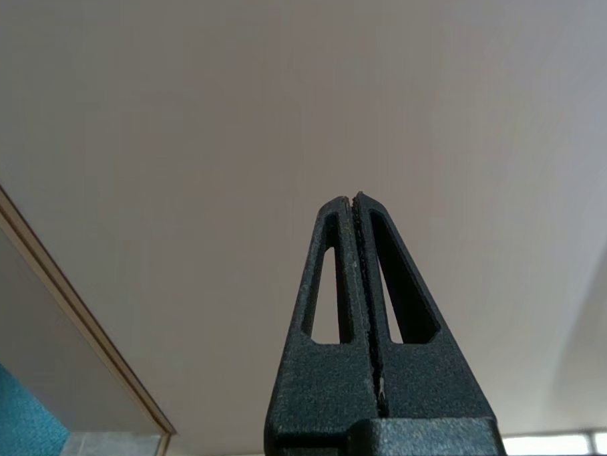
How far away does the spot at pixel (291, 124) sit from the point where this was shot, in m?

0.467 m.

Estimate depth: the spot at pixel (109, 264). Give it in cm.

62.5 cm.

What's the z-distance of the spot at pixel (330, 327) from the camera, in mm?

622 mm.

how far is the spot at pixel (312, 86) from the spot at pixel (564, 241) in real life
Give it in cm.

36.8 cm.

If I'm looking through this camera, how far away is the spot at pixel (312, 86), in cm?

44.0 cm.

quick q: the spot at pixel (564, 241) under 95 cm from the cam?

Yes.

